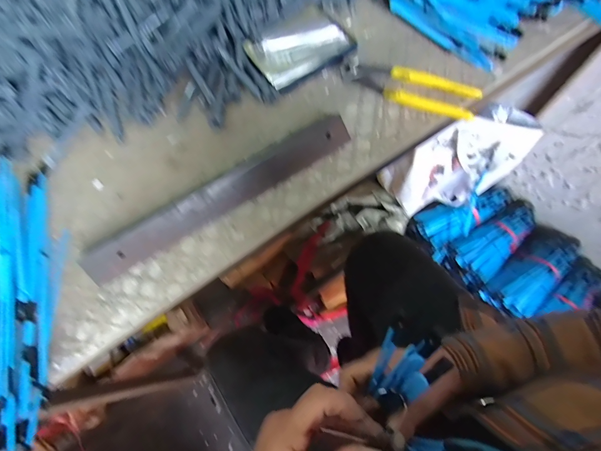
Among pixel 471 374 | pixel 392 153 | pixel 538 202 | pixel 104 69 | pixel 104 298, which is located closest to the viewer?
pixel 471 374

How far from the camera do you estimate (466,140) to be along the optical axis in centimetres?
74.6

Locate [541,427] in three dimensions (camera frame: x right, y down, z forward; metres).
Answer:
(0.157, 0.132, 0.216)

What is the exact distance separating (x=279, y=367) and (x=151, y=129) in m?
0.41

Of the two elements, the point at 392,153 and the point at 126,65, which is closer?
the point at 392,153

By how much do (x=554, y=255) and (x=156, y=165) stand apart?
985 mm

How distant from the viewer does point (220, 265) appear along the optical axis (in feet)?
1.14

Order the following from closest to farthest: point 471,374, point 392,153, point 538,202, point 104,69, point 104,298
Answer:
point 471,374
point 104,298
point 392,153
point 104,69
point 538,202

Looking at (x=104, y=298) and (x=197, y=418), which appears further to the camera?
(x=197, y=418)

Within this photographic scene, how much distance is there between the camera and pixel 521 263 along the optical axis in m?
0.87

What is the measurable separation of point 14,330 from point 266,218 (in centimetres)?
25.7

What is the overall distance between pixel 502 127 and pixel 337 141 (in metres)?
0.50

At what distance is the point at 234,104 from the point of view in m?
0.42

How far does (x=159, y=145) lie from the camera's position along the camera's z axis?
1.337 feet

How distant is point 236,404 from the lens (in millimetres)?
485

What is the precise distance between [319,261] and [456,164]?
50.5 centimetres

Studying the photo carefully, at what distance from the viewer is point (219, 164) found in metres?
0.40

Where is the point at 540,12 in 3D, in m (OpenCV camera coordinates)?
(0.296, -0.263, 0.409)

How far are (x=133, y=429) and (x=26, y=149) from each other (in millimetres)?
848

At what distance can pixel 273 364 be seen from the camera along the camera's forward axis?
544mm

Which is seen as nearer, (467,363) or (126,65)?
(467,363)

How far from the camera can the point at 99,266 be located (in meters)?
0.34

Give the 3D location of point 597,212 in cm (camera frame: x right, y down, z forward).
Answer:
(72.1, -3.2, 80.2)
